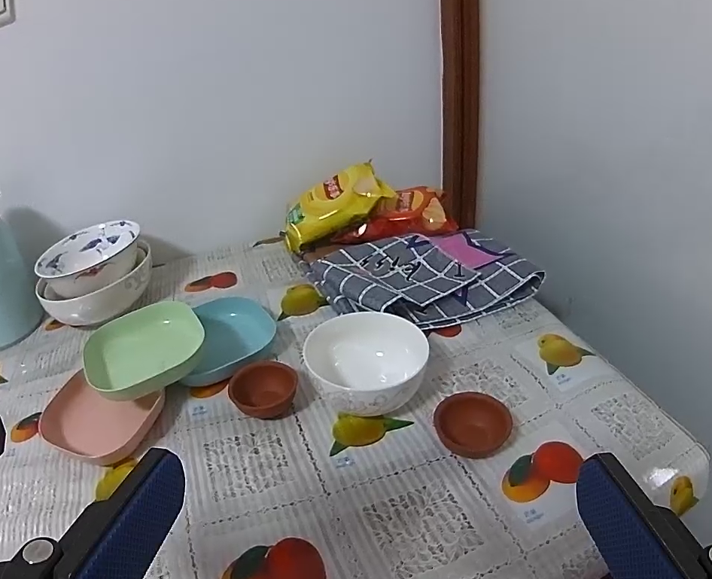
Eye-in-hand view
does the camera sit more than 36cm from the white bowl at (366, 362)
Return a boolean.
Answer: true
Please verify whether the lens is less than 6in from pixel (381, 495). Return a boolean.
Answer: false
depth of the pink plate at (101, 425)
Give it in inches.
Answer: roughly 17.0in
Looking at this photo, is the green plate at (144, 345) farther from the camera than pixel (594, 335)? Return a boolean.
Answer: false
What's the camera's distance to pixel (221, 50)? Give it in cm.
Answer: roughly 65.7cm
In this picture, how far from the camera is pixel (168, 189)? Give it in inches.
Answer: roughly 28.6in
